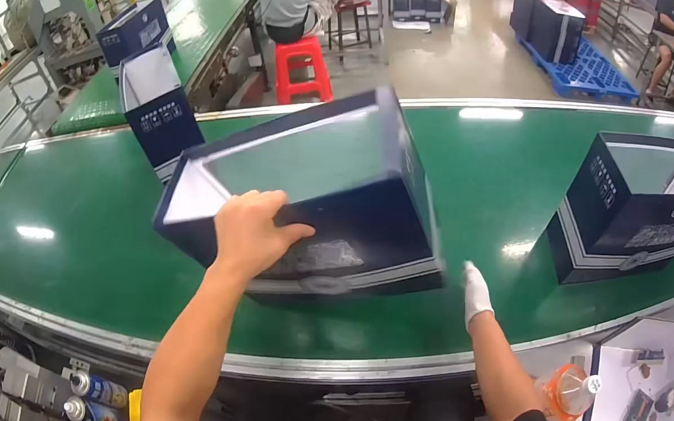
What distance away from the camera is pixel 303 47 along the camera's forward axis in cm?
201.7

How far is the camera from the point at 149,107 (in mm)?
709

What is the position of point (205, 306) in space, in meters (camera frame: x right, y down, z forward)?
(-0.138, 0.104, 0.339)

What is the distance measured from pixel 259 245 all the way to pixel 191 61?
1.406 metres

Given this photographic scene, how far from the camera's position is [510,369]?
0.433m

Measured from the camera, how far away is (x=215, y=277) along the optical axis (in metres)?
0.355

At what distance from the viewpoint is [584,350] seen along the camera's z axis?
0.536 m

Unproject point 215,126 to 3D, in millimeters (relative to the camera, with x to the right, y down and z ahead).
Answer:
(-450, -308, 1190)

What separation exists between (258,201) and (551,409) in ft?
1.769

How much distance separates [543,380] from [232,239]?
1.759ft

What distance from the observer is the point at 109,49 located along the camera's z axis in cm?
111.8

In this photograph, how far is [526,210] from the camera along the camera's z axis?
0.801 meters

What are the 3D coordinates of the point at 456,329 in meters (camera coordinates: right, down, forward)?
(0.282, 0.283, 0.746)

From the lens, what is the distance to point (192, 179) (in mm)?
580

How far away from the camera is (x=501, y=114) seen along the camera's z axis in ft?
3.377

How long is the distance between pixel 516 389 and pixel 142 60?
1210 mm

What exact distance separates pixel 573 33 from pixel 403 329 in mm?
2671

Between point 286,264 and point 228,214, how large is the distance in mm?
180
